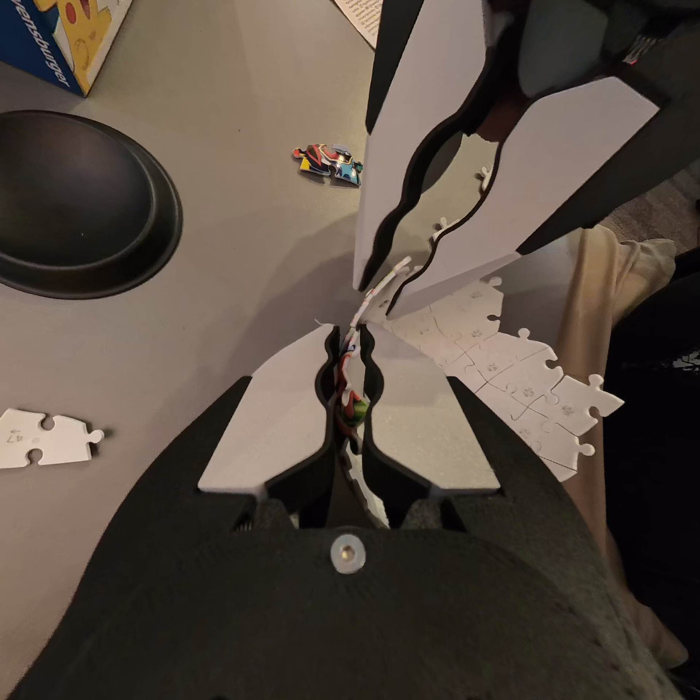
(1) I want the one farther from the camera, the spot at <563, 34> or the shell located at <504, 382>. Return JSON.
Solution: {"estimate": "shell located at <504, 382>"}
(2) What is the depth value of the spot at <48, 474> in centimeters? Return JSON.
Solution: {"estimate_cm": 12.7}
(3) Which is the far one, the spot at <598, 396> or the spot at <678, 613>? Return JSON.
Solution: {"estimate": "spot at <678, 613>"}
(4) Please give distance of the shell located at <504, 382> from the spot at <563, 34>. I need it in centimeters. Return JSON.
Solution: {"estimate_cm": 13.8}
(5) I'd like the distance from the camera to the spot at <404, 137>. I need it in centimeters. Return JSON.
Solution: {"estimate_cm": 9.8}
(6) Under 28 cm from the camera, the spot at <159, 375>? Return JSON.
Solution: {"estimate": true}
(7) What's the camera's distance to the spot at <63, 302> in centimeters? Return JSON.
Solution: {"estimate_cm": 13.6}
